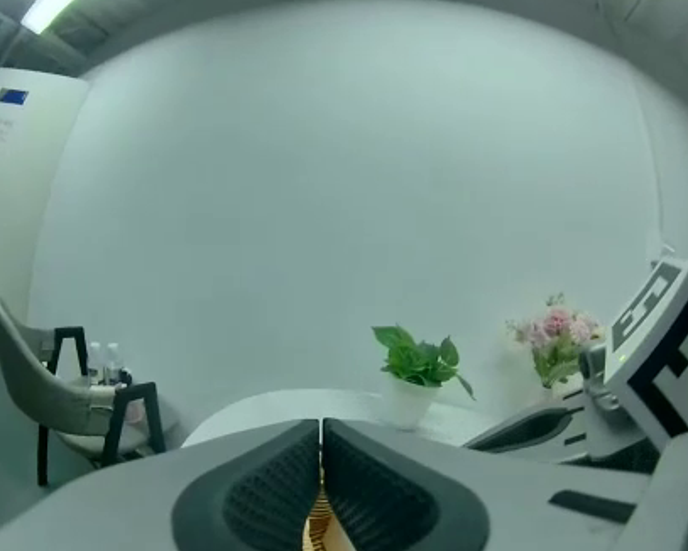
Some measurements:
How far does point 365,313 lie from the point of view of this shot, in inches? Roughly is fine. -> 27 inches
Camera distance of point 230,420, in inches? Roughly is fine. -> 13 inches
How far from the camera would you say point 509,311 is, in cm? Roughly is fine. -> 62 centimeters
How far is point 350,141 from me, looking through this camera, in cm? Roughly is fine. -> 74 centimeters
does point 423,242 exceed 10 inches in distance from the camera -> yes
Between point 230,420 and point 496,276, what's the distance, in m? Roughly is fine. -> 0.68 meters
